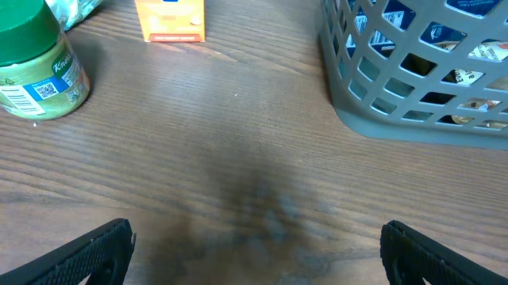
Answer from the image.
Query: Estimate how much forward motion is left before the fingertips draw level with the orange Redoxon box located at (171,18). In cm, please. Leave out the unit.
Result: 23.0
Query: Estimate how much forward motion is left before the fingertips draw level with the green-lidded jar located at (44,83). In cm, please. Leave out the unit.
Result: 12.0
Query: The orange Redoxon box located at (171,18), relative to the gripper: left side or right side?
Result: left
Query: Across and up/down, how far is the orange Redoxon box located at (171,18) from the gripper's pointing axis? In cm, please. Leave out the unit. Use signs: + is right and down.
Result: (-8.9, -7.1)
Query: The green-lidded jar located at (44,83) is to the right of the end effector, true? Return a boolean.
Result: False
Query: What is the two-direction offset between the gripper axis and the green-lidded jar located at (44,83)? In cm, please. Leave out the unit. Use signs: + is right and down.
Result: (-15.8, -2.8)
